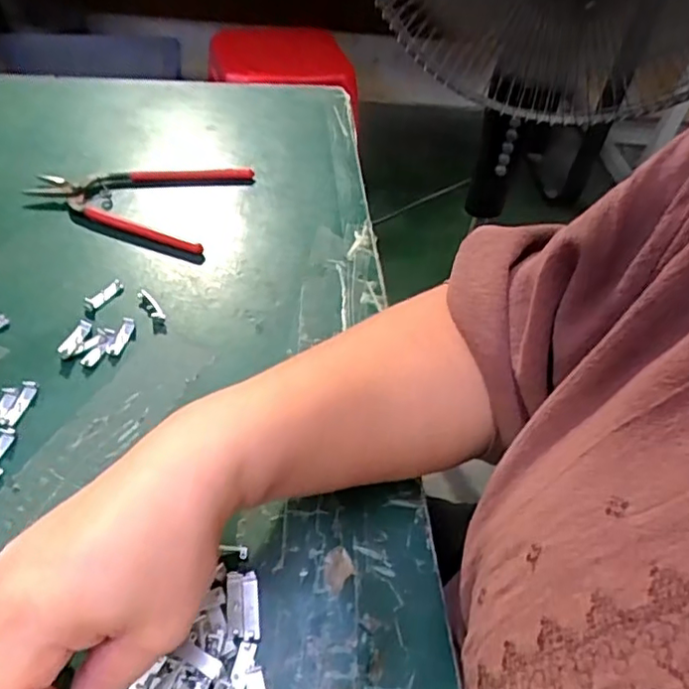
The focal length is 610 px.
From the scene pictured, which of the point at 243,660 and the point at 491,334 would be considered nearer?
the point at 243,660

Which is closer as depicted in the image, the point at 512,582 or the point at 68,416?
the point at 512,582

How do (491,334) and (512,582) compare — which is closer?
(512,582)

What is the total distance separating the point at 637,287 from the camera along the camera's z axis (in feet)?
0.726

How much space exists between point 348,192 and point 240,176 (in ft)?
0.296

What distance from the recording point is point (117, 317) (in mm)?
382

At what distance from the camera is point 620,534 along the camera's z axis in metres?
0.181

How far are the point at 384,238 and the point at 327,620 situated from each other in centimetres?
140.0

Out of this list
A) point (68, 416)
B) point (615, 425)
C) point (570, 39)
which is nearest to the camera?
point (615, 425)

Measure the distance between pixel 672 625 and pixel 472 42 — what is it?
0.584m

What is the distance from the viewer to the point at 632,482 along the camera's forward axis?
0.611ft

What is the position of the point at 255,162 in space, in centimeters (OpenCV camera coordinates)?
(-7.7, -15.8, 52.6)

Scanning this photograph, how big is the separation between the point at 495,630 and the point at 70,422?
0.799 ft

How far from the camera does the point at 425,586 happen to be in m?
0.287

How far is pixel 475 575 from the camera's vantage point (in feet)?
0.801

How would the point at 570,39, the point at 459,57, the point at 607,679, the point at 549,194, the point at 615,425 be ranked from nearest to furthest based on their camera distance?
the point at 607,679 → the point at 615,425 → the point at 570,39 → the point at 459,57 → the point at 549,194

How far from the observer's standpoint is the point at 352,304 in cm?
41.9

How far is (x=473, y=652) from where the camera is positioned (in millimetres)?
221

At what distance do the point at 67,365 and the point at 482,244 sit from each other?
24.8 cm

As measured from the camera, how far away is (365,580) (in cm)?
28.5

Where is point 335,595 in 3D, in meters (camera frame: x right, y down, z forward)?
(-0.004, 0.115, 0.279)

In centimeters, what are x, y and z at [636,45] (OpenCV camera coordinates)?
(36.7, -37.5, 76.2)

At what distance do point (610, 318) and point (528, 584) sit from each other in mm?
102
